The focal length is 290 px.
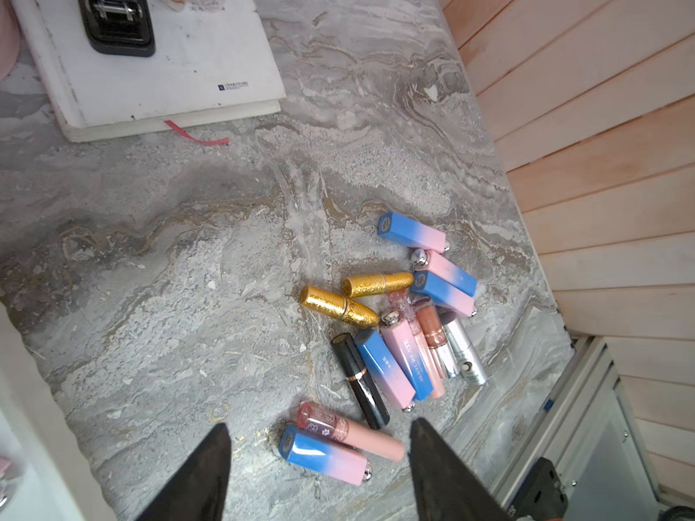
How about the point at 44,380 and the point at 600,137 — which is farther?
the point at 600,137

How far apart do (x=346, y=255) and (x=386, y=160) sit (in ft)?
0.348

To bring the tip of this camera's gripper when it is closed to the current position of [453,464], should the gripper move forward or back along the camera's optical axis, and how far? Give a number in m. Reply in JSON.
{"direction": "back", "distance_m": 0.019}

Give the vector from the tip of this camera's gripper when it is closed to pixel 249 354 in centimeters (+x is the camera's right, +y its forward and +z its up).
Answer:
(-6.6, 12.0, -1.4)

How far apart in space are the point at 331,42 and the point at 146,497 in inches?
14.55

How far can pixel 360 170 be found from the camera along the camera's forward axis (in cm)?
28.5

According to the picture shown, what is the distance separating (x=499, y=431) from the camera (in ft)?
1.161

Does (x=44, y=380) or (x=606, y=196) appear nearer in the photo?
(x=44, y=380)

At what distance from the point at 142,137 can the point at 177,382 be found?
0.159 metres

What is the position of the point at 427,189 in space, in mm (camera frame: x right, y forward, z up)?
(86, 330, 72)

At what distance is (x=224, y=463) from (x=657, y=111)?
1.640 feet

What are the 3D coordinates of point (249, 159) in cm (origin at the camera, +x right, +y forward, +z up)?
(-7.9, 22.8, 7.5)

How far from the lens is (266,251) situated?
0.228 m

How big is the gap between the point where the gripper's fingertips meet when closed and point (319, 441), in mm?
149

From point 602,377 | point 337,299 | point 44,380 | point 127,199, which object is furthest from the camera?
point 602,377

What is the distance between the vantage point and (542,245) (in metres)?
0.490

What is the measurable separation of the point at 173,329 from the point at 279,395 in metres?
0.092

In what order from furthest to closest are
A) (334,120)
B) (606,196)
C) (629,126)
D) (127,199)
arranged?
1. (606,196)
2. (629,126)
3. (334,120)
4. (127,199)

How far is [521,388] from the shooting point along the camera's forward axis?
383 mm

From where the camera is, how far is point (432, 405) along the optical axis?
0.306 metres

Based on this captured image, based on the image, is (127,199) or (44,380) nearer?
(44,380)

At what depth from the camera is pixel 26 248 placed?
152 mm

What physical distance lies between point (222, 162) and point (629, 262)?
1.709ft

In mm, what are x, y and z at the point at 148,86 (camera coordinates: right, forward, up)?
(-129, 179, 106)

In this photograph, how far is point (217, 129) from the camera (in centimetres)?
21.6

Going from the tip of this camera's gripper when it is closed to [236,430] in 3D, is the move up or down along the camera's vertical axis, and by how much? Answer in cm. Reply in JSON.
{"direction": "down", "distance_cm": 6.4}

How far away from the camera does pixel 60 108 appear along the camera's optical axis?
0.154 meters
